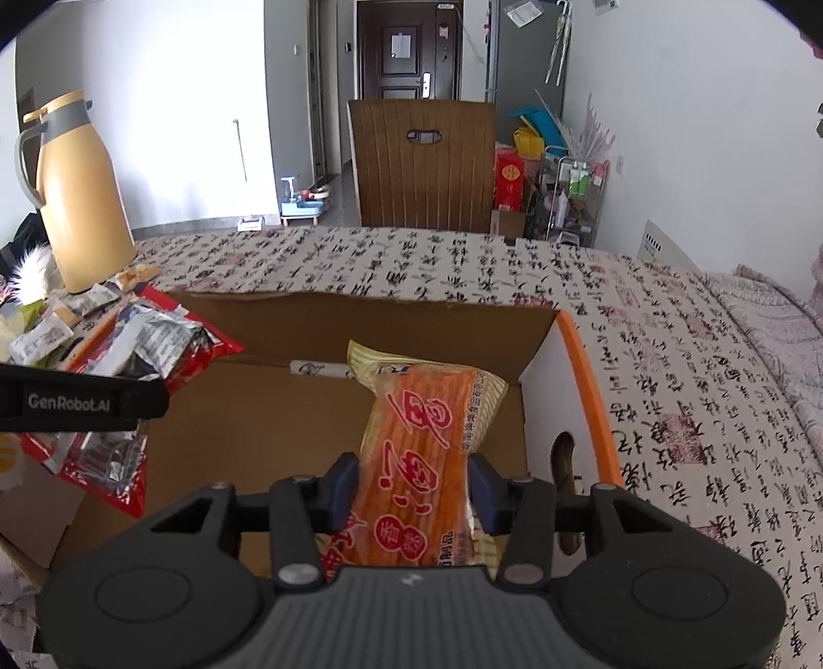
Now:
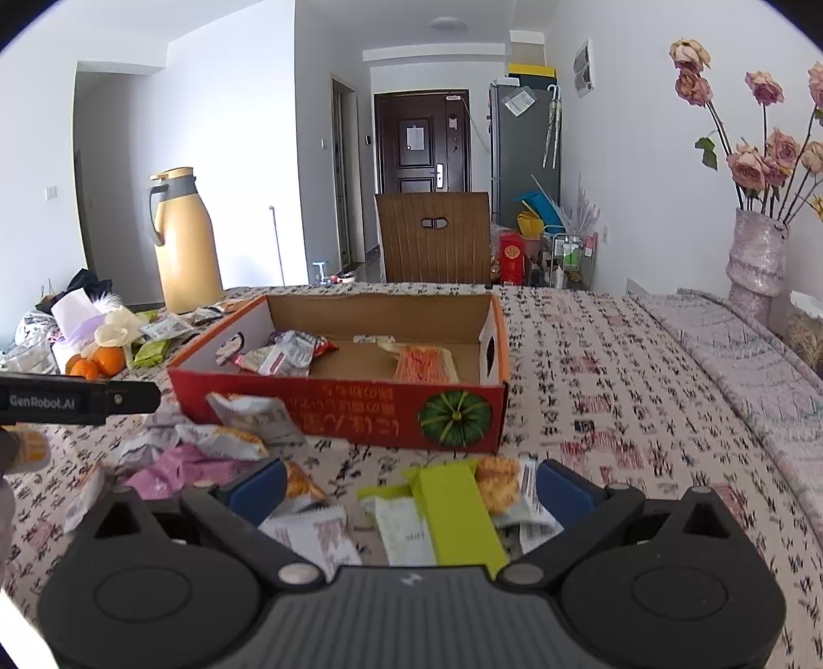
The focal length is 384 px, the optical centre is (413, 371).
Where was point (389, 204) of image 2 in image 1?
[366, 112]
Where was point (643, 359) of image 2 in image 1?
[750, 421]
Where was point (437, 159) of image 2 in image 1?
[425, 68]
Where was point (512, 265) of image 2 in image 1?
[509, 187]
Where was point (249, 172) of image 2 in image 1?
[211, 84]
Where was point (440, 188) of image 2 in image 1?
[427, 98]
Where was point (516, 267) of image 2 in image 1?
[515, 190]
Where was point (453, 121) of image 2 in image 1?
[444, 30]
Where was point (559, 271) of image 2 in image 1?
[563, 198]
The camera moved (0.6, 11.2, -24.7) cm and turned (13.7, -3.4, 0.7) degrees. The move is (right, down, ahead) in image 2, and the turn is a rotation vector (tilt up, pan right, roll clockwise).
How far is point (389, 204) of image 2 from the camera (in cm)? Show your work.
Same point in image 1: (366, 112)
Lens distortion: too large to triangulate
Estimated depth ≈ 120.8 cm
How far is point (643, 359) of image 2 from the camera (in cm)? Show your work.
Same point in image 1: (750, 421)
Lens distortion: too large to triangulate
Estimated depth ≈ 45.6 cm
